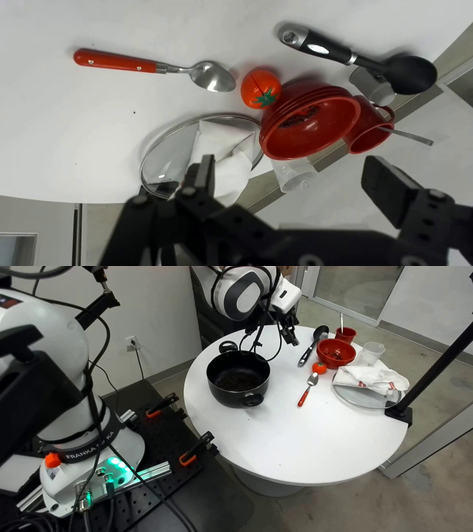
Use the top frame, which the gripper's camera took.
viewer distance to the grey shaker at column 373, row 86 (m):
0.43
viewer distance to the spot at column 313, row 128 (m):
0.49
viewer distance to the stacked red bowls at column 322, row 133 (m):
0.48
viewer distance to the tomato at column 260, row 90 (m):
0.37
